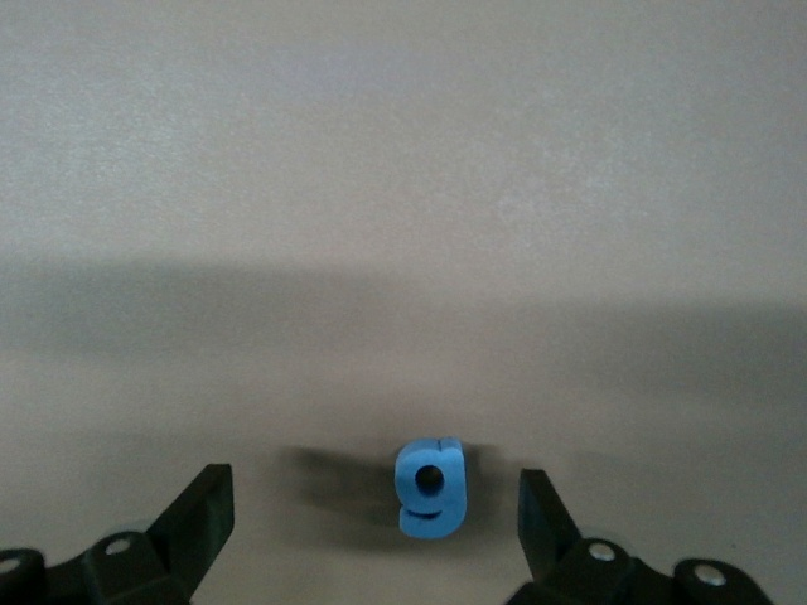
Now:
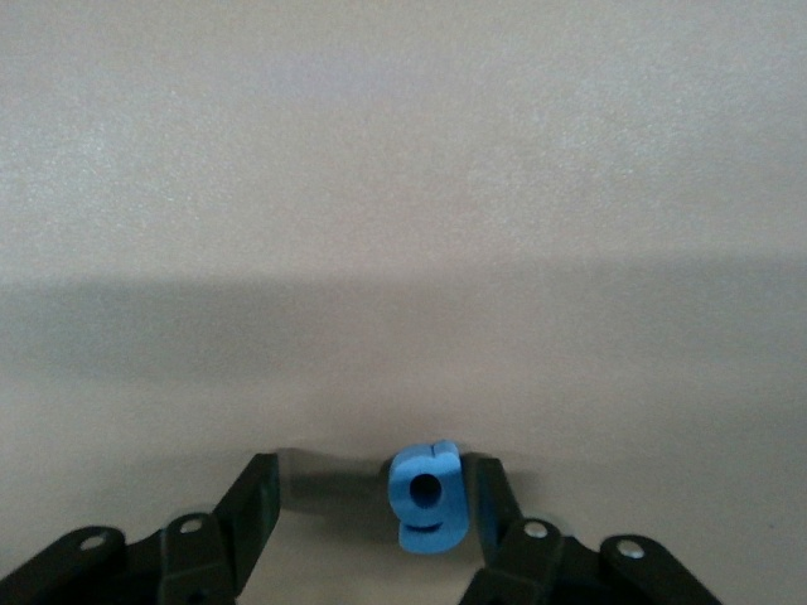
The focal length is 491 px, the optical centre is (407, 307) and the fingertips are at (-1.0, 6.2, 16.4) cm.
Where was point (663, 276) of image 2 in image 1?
[664, 311]
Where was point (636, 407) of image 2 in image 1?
[626, 425]
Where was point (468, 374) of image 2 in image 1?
[472, 374]
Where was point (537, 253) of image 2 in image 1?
[551, 276]
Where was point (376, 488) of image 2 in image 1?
[375, 472]
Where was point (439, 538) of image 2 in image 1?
[438, 524]
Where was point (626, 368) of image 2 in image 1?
[621, 389]
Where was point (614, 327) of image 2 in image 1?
[615, 351]
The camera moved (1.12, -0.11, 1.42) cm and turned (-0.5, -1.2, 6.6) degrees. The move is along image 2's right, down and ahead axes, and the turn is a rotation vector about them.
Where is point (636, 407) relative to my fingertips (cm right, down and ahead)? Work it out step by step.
Match in image 1: (626, 425)
Lens distortion: small
Without the rotation = (626, 425) rotated by (0.5, 1.2, -6.6) degrees = (650, 395)
Shift in x = 650 - 636 = 14 px
Pixels from centre = 650 - 407 = 243 px
Depth = (focal length * move right - pixels from centre * move ahead) / shift = (491 * 1.12 - 243 * 1.42) / 14 = (549.92 - 345.06) / 14 = 204.86 / 14 = 14.6 cm
Right of the camera = (x - centre x) * depth / focal length = (636 - 407) * 14.6 / 491 = 6.8 cm
Down from the camera = (y - centre y) * depth / focal length = (407 - 307) * 14.6 / 491 = 3.0 cm
From the fingertips = (right, down, depth) - fingertips = (6.8, 3.0, 14.6) - (-1.0, 6.2, 16.4) = (7.8, -3.2, -1.8) cm
Would the fingertips close on that exact spot? no
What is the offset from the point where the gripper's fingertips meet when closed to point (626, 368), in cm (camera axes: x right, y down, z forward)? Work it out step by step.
Match in image 1: (621, 389)
Lens distortion: small
Without the rotation = (621, 389) rotated by (0.5, 1.2, -6.6) degrees = (641, 359)
Shift in x = 641 - 626 = 15 px
Pixels from centre = 641 - 407 = 234 px
Depth = (focal length * move right - pixels from centre * move ahead) / shift = (491 * 1.12 - 234 * 1.42) / 15 = (549.92 - 332.28) / 15 = 217.64 / 15 = 14.5 cm
Right of the camera = (x - centre x) * depth / focal length = (626 - 407) * 14.5 / 491 = 6.5 cm
Down from the camera = (y - centre y) * depth / focal length = (368 - 307) * 14.5 / 491 = 1.8 cm
From the fingertips = (right, down, depth) - fingertips = (6.5, 1.8, 14.5) - (-1.0, 6.2, 16.4) = (7.5, -4.4, -1.9) cm
Would the fingertips close on that exact spot? no
